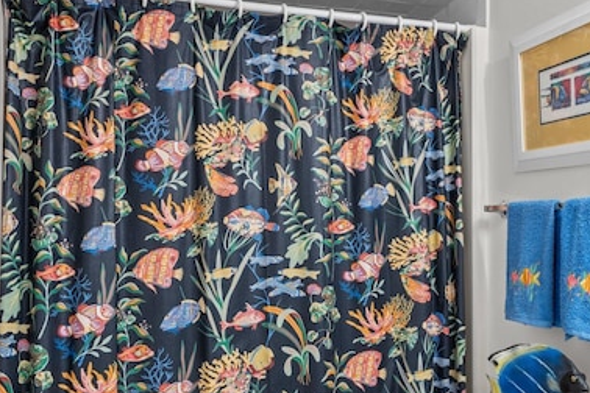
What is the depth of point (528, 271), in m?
1.754
